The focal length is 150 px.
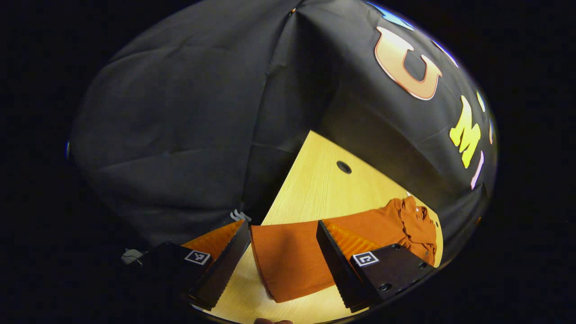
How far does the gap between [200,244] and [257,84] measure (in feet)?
1.453

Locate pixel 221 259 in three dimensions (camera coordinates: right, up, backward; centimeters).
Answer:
(-4.3, -7.1, -6.8)

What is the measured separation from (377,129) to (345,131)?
4.55 inches

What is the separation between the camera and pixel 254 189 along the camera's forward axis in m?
0.680

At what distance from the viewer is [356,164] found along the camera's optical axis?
43.6 centimetres

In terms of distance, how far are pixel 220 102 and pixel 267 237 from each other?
0.382 meters

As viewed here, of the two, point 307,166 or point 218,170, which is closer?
point 307,166

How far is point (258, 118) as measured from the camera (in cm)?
45.8

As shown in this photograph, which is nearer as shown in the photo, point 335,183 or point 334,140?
point 335,183

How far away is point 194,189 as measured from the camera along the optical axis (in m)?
0.436

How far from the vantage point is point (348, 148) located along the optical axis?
50.1cm

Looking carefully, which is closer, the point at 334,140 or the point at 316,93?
the point at 316,93

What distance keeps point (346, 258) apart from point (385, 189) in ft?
1.438

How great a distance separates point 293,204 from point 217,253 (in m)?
0.144

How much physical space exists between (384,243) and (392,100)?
0.439 metres

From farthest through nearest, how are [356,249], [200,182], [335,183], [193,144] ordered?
[200,182] → [193,144] → [335,183] → [356,249]

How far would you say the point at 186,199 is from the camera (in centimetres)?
42.5

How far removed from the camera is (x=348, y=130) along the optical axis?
45.4cm

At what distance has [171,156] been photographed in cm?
31.7

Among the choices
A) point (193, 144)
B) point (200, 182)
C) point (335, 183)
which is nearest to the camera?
point (335, 183)

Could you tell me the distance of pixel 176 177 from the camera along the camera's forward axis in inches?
14.02

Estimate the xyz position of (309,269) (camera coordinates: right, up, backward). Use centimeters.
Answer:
(2.8, -14.4, -13.0)

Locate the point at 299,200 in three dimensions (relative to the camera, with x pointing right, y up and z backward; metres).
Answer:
(0.020, -0.062, -0.218)
